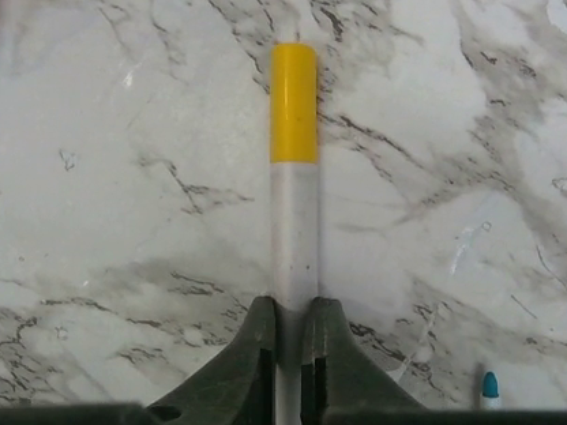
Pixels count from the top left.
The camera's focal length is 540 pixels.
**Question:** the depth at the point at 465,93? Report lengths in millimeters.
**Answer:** 144 millimetres or so.

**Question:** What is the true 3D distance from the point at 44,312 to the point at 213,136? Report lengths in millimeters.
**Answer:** roughly 73 millimetres

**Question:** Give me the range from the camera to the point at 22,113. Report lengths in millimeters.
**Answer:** The camera is 160 millimetres from the point at 22,113.

